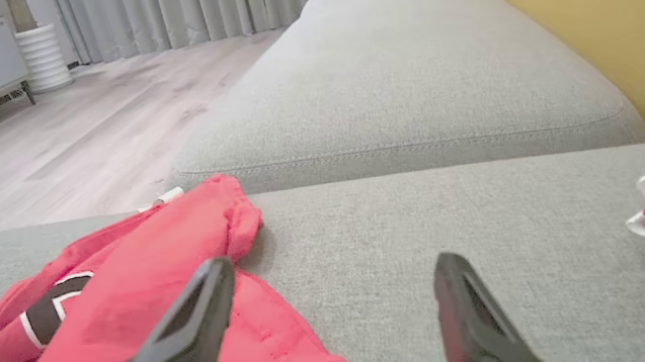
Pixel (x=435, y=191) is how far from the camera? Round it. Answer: 14 in.
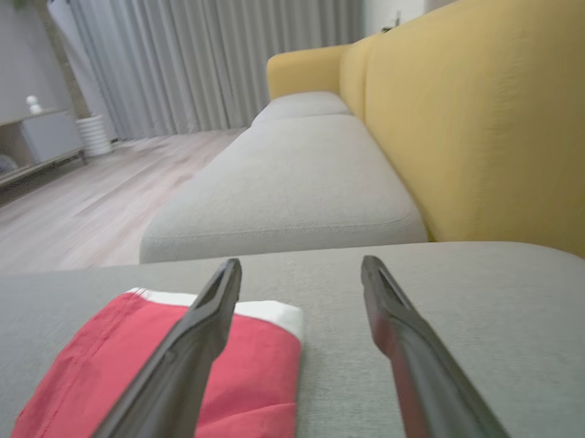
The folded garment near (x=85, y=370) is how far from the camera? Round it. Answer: 7 in.
